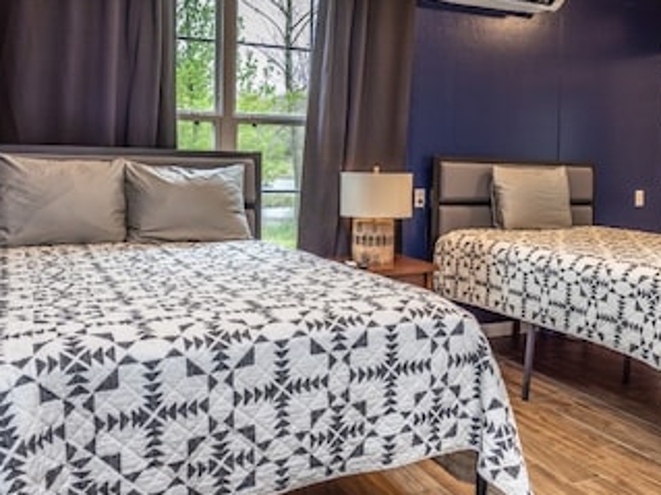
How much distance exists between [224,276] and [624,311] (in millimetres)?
1588

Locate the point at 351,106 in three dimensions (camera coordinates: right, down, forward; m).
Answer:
(0.12, -0.82, 3.57)

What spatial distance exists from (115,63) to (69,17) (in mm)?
286

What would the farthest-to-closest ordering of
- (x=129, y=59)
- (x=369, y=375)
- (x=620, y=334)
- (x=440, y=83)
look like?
(x=440, y=83)
(x=129, y=59)
(x=620, y=334)
(x=369, y=375)

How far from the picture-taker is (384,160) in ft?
12.1

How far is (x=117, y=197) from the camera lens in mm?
2788

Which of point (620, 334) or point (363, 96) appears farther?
point (363, 96)

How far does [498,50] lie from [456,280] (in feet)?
5.33

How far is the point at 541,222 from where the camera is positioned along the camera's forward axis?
12.7ft

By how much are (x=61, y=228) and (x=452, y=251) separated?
209 centimetres

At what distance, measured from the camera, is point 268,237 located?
367cm

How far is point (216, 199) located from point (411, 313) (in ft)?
4.87

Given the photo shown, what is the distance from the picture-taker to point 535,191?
3.87 metres

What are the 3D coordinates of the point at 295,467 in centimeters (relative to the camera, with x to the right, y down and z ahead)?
(-8, 50, 153)

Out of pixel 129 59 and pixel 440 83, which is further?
pixel 440 83

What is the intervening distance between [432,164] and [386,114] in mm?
486

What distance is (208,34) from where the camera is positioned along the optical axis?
340cm

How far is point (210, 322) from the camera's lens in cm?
147

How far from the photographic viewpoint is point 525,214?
3.83 metres

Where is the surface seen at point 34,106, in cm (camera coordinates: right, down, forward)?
(-139, -67, 297)

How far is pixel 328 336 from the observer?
152 centimetres

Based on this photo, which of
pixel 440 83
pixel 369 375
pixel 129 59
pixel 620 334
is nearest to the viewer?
pixel 369 375

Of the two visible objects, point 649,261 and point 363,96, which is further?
point 363,96
